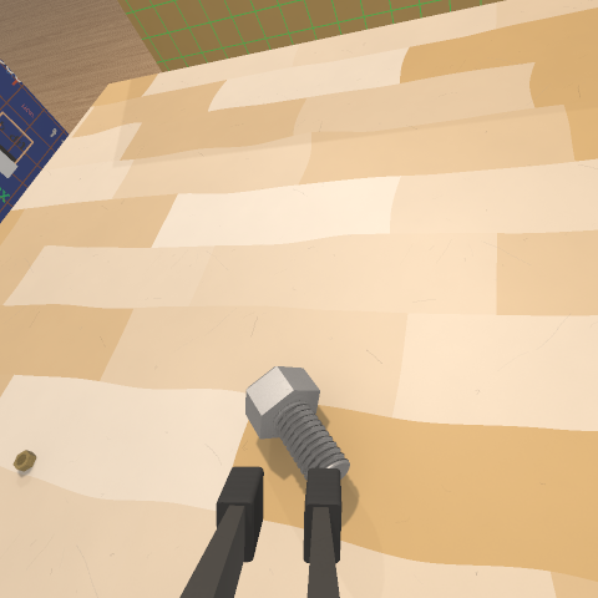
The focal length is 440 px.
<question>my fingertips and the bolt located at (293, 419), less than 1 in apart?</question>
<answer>no</answer>
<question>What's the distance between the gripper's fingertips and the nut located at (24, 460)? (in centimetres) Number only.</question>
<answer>22.8</answer>
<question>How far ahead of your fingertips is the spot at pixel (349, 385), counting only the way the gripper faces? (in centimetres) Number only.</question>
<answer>11.1</answer>
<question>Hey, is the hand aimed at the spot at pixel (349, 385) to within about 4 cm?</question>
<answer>yes</answer>
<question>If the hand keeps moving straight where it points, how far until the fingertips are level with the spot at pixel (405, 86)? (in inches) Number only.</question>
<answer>10.6</answer>
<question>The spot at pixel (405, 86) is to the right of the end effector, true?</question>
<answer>yes</answer>
